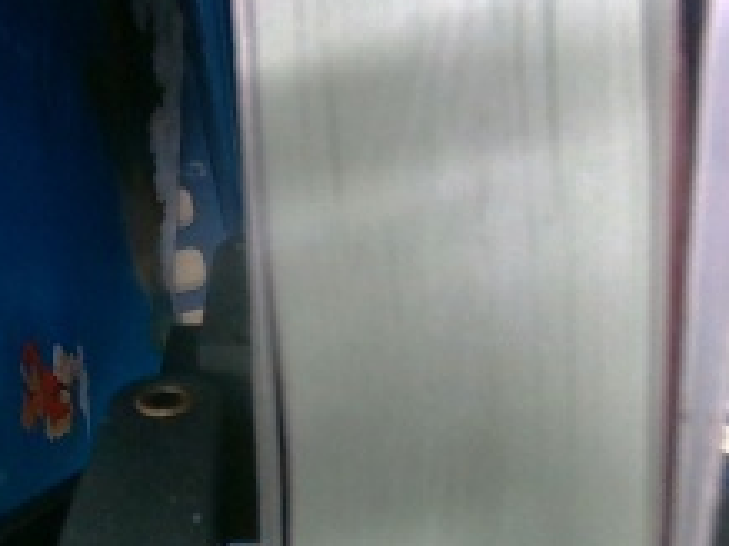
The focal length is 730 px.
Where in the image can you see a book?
(464, 224)

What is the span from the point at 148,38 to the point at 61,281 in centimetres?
12.8

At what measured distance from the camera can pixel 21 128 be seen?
0.402 ft

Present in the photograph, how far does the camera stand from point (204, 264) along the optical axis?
0.272 m

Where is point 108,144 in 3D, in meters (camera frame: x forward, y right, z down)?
(0.184, -0.068, -0.034)

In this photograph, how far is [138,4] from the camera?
9.01 inches

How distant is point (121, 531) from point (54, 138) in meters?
0.103

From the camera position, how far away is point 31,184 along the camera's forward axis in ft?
0.416

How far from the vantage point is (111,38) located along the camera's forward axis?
0.197 meters

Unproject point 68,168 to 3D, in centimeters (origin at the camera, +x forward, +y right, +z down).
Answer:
(14.9, -6.4, -2.3)

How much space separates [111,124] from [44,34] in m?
0.059

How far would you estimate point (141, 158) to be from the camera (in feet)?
0.752

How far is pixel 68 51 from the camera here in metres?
0.152

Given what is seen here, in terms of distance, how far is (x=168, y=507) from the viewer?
0.063m
